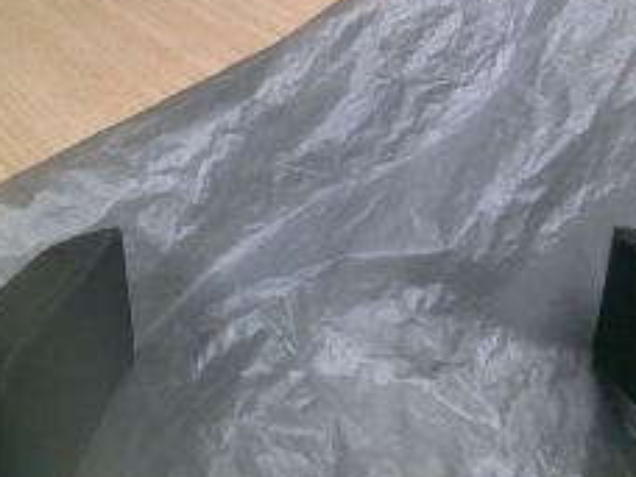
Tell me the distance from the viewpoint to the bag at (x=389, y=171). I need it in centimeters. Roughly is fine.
11 centimeters
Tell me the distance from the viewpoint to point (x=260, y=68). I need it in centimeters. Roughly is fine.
13 centimeters
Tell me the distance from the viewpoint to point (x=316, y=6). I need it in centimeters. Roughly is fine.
14 centimeters
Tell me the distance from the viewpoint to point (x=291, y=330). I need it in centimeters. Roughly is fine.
9 centimeters
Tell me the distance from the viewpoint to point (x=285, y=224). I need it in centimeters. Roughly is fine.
10 centimeters
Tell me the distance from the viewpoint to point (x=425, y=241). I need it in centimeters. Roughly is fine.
10 centimeters
